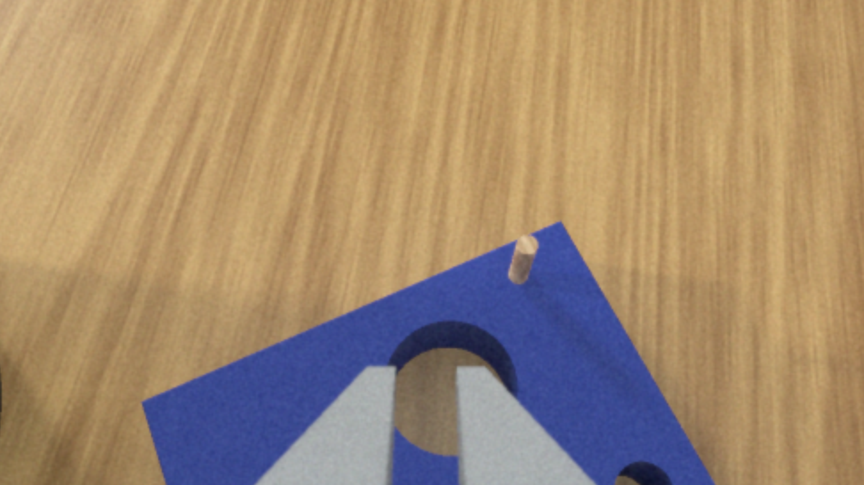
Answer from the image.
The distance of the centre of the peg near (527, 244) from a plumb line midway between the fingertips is 4.5cm.
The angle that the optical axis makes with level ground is 67 deg.
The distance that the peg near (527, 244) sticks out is 1.8cm.
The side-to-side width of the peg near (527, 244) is 0.5cm.
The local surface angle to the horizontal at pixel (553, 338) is 0 deg.
